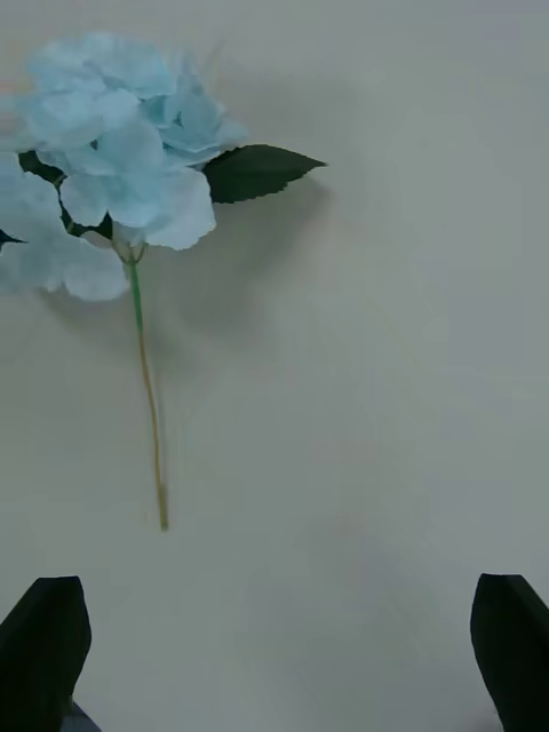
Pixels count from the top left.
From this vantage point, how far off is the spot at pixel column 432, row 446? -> 284 mm
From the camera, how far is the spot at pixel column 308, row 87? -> 270 mm
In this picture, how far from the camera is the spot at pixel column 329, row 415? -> 297 mm
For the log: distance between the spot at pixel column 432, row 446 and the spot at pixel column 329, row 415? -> 67 mm
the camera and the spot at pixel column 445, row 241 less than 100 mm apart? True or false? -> false
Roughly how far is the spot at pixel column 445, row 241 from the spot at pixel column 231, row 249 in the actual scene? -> 133 mm
